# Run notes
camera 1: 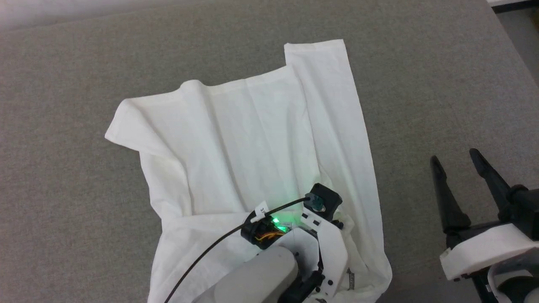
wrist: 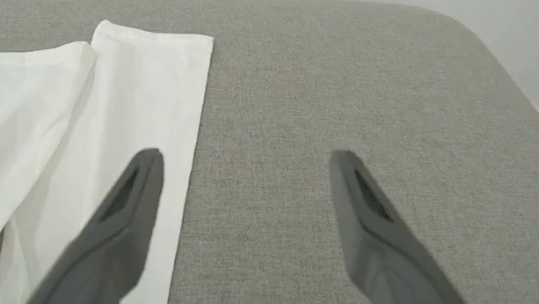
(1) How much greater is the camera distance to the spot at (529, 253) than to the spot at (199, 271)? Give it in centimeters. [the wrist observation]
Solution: 4.3
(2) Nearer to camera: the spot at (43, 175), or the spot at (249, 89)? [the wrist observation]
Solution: spot at (43, 175)
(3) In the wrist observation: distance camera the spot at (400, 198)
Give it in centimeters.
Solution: 30.3
